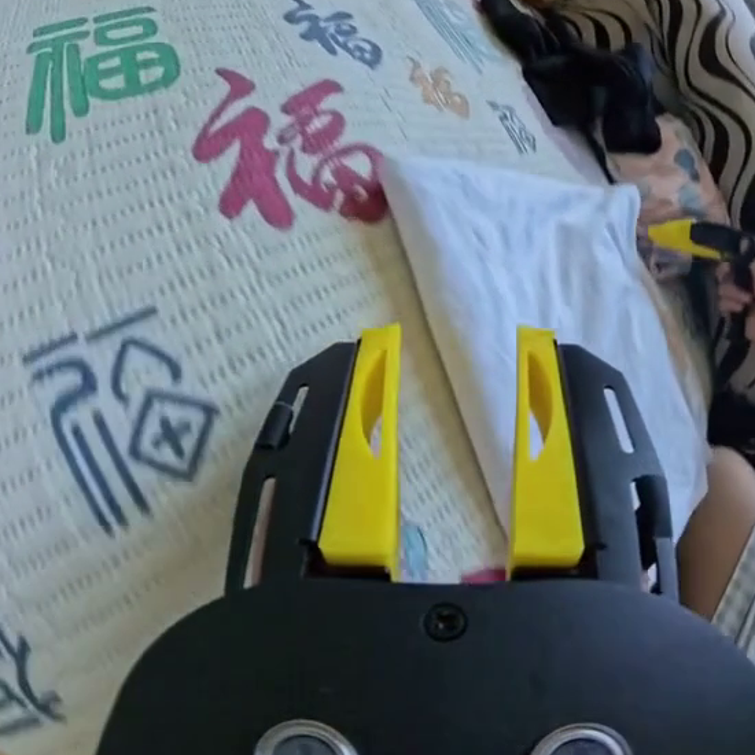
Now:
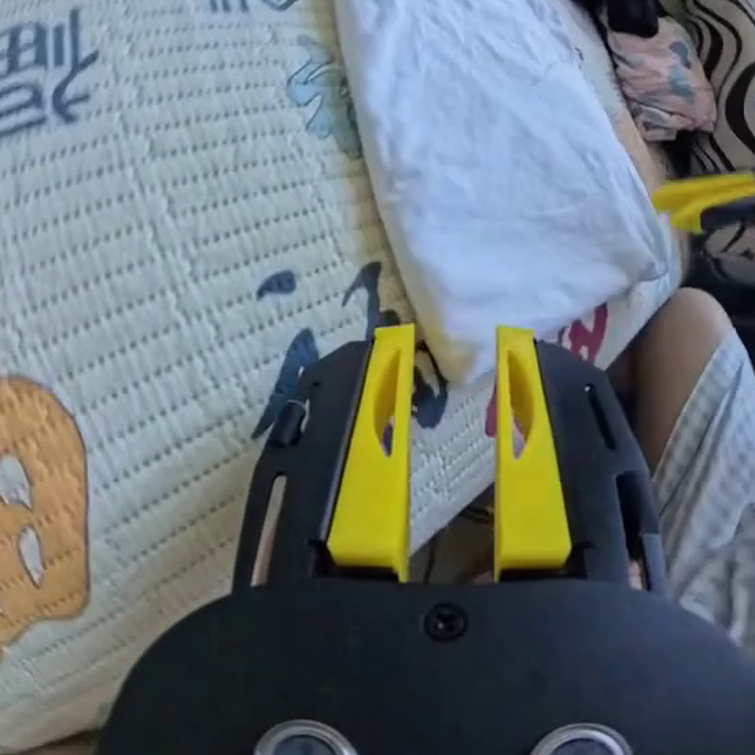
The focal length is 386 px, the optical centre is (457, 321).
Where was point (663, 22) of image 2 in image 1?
[663, 125]
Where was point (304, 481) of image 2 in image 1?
on the gripper
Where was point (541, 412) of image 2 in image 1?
moved
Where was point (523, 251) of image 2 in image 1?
hidden
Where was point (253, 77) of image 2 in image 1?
hidden
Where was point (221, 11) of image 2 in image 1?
[115, 523]
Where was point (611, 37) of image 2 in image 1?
[610, 160]
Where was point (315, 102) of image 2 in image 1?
hidden
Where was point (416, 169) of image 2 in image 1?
hidden
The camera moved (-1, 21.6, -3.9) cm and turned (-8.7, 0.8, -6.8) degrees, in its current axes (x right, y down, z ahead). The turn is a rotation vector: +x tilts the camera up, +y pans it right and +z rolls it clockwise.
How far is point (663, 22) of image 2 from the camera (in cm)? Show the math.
Match in image 1: (663, 125)
Lens distortion: too large to triangulate
Depth ≈ 58.1 cm
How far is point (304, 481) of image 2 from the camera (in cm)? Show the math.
Match in image 1: it moves with the camera, so can't triangulate
Depth ≈ 7.2 cm
